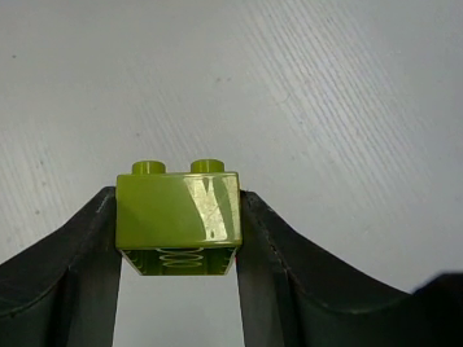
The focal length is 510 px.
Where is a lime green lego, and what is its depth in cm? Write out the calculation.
Position in the image: (178, 218)
Opposite edges: (117, 217), (239, 217)
Size in the image = 239 - 117 = 122 px
Actual size ≈ 3.1 cm
Depth = focal length * actual size / size in the image = 510 * 3.1 / 122 = 13.0 cm
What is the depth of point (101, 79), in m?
0.378
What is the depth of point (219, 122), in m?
0.349
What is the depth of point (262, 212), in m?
0.120
